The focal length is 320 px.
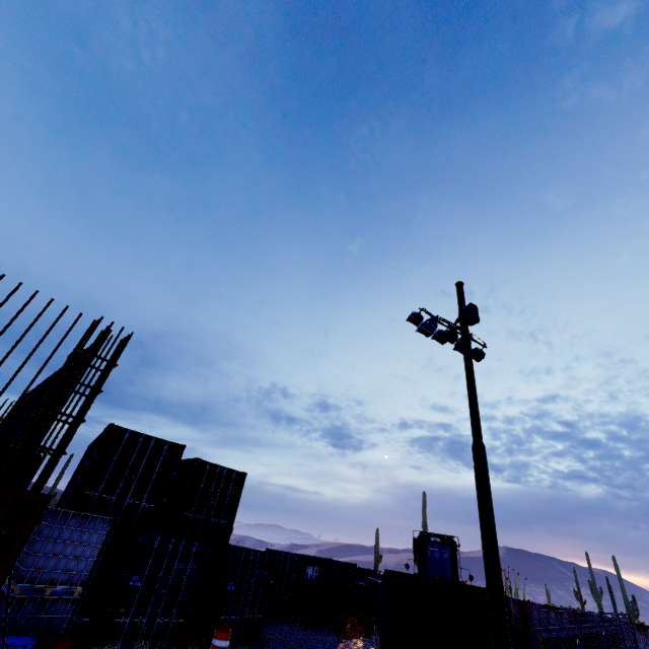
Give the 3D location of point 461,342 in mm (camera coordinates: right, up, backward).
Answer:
(4360, -563, -10297)

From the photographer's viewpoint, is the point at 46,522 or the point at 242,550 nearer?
the point at 46,522

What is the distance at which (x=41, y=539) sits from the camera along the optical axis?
6.45 meters

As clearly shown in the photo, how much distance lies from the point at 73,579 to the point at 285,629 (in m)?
11.1

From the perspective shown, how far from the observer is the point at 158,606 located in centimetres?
909

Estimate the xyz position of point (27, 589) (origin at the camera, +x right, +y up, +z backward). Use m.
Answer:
(-6.03, -5.39, -6.59)

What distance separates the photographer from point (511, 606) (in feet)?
62.3

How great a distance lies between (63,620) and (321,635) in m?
11.9

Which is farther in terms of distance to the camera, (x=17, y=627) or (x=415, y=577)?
(x=415, y=577)

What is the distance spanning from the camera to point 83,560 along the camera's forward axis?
6.84m

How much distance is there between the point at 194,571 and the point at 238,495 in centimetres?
352

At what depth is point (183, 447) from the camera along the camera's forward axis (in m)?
11.1

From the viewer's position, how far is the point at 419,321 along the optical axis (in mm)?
11344

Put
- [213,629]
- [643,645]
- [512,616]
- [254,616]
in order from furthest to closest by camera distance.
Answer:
[512,616] → [643,645] → [254,616] → [213,629]

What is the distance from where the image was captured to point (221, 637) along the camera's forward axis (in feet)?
27.9

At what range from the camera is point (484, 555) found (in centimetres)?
711

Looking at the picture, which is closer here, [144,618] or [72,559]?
[72,559]

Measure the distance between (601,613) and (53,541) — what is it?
1577 centimetres

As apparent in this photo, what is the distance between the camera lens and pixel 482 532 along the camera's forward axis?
733cm

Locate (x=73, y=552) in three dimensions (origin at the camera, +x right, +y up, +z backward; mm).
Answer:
(-5215, -4730, -6742)

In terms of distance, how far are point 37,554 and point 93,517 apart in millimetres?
997

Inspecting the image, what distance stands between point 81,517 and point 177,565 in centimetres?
418

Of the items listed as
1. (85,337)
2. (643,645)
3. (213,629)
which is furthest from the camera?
(643,645)
